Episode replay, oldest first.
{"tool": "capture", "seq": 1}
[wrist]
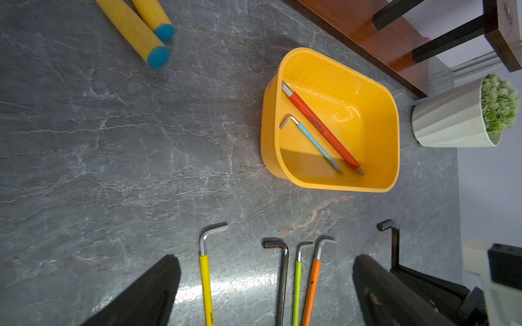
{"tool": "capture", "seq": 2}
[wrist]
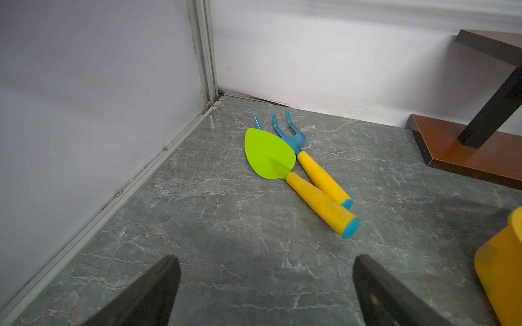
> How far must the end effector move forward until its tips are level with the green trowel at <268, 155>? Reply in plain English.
Moving straight along its axis, the tool tip reaches the level of the green trowel at <268, 155> after 20.2 centimeters.
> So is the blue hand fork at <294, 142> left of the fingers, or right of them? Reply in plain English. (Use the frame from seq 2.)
Relative to my fingers, the blue hand fork at <294, 142> is on my right.
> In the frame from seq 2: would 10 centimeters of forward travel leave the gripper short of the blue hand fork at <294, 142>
Yes
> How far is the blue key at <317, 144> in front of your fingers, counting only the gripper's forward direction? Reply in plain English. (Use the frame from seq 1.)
Depth-wise, along the approach, the blue key at <317, 144> lies in front of the fingers by 21.8 centimeters.
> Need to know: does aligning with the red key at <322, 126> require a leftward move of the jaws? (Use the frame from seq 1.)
No
